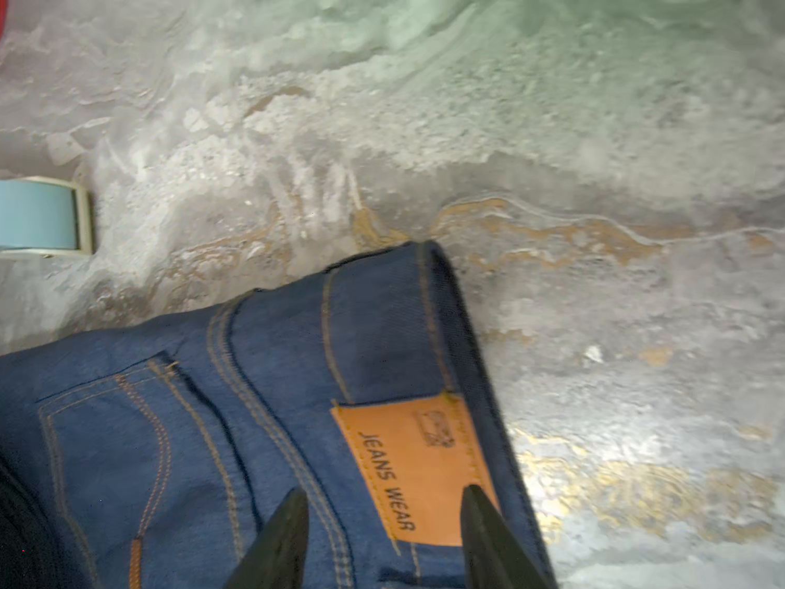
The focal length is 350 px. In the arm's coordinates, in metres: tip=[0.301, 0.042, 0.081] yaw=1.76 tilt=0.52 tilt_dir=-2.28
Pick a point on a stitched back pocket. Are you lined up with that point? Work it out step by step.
Stitched back pocket: pixel (153, 509)
Going straight down, the gripper lands at: (425, 445)
Gap right in the image ≈ -0.159 m
Gap up in the image ≈ -0.064 m
Image right, in the arm's axes = (cos(yaw), sin(yaw)) = (cos(1.76), sin(1.76)) = (-0.188, 0.982)
Image up, in the arm's axes = (-sin(yaw), cos(yaw)) = (-0.982, -0.188)
Move = gap right × image right + gap up × image up = -0.159 × (-0.188, 0.982) + (-0.064) × (-0.982, -0.188) = (0.093, -0.144) m
Target = tip + move = (0.301, 0.042) + (0.093, -0.144) = (0.394, -0.102) m
Length of the move = √(0.093² + (-0.144)²) = 0.171 m
Lined up (within 0.02 m)? 0.171 ≥ 0.02, so no
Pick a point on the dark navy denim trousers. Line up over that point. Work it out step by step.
Dark navy denim trousers: pixel (160, 426)
Going straight down, the gripper lands at: (425, 445)
Gap right in the image ≈ -0.143 m
Gap up in the image ≈ -0.014 m (measured parallel to the ground, though from here the point appears above the landing spot)
Image right, in the arm's axes = (cos(yaw), sin(yaw)) = (cos(1.76), sin(1.76)) = (-0.188, 0.982)
Image up, in the arm's axes = (-sin(yaw), cos(yaw)) = (-0.982, -0.188)
Move = gap right × image right + gap up × image up = -0.143 × (-0.188, 0.982) + (-0.014) × (-0.982, -0.188) = (0.041, -0.138) m
Target = tip + move = (0.301, 0.042) + (0.041, -0.138) = (0.342, -0.096) m
Length of the move = √(0.041² + (-0.138)²) = 0.144 m
Lined up before the move (within 0.02 m)? 0.144 ≥ 0.02, so no
